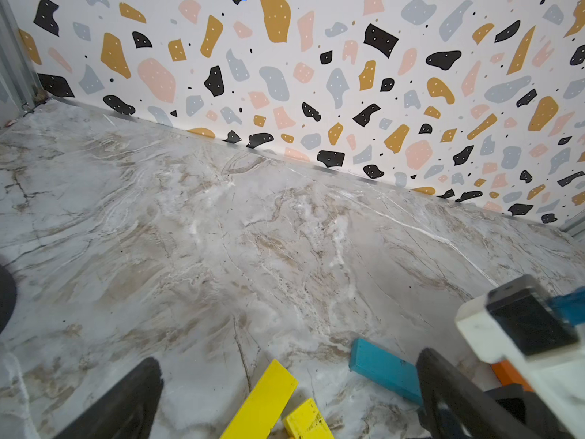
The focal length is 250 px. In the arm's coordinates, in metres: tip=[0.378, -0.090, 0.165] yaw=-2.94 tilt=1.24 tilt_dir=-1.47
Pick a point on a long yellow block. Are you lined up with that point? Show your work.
Long yellow block: at (256, 418)
Spot straight below the gripper: (231, 424)
Error right in the image ~ 0.020 m
Error up in the image ~ 0.004 m
Image right, in the arm's axes = (cos(yaw), sin(yaw)) = (cos(-2.94), sin(-2.94)) = (-0.980, -0.200)
Image up, in the arm's axes = (-sin(yaw), cos(yaw)) = (0.200, -0.980)
Move = error right * image right + error up * image up = 0.020 * (-0.980, -0.200) + 0.004 * (0.200, -0.980) = (-0.019, -0.008) m
New position = tip + move = (0.378, -0.090) + (-0.019, -0.008) = (0.359, -0.098) m
Distance to move = sqrt((-0.019)**2 + (-0.008)**2) = 0.021 m
Lined up (within 0.02 m)? 0.021 >= 0.02, so no
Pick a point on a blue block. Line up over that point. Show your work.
Blue block: at (380, 366)
Spot straight below the gripper: (231, 424)
Error right in the image ~ 0.147 m
Error up in the image ~ 0.049 m
Image right, in the arm's axes = (cos(yaw), sin(yaw)) = (cos(-2.94), sin(-2.94)) = (-0.980, -0.200)
Image up, in the arm's axes = (-sin(yaw), cos(yaw)) = (0.200, -0.980)
Move = error right * image right + error up * image up = 0.147 * (-0.980, -0.200) + 0.049 * (0.200, -0.980) = (-0.134, -0.077) m
New position = tip + move = (0.378, -0.090) + (-0.134, -0.077) = (0.244, -0.167) m
Distance to move = sqrt((-0.134)**2 + (-0.077)**2) = 0.155 m
Lined up to begin with (within 0.02 m)? 0.155 >= 0.02, so no
